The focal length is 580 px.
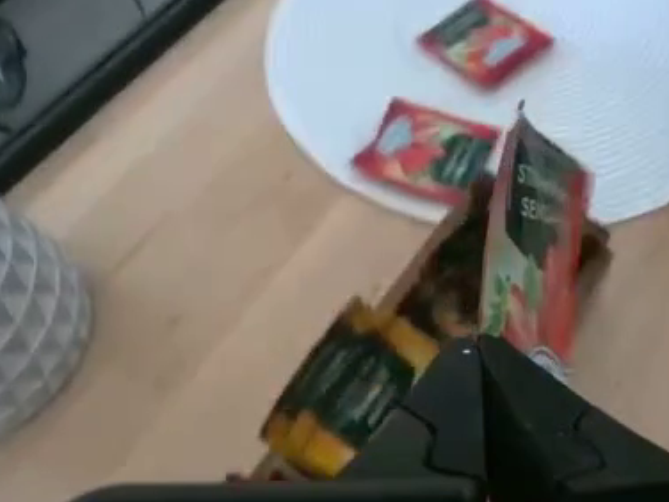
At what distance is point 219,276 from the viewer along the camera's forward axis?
35.5 centimetres

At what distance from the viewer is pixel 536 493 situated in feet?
0.212

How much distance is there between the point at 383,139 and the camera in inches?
14.67

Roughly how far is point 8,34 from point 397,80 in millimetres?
1964

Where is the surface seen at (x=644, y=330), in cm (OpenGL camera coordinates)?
(15.9, -4.1, -27.6)

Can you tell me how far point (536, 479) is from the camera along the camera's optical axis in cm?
6.4

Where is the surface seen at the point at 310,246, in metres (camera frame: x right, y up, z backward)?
(-0.013, 0.003, -0.350)

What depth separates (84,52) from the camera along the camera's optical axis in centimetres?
204.9

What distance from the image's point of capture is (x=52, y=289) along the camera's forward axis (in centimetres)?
31.8

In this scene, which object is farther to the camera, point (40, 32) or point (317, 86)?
point (40, 32)

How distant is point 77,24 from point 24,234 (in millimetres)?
2127

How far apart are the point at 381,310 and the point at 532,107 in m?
0.202

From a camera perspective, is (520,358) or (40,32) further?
(40,32)

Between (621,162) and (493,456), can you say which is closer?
(493,456)

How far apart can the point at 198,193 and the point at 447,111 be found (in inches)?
6.77

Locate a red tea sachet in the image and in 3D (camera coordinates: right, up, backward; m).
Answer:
[532, 246], at (0.045, 0.001, -0.125)

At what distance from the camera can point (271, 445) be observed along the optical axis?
0.737 ft

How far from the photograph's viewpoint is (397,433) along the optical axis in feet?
0.221
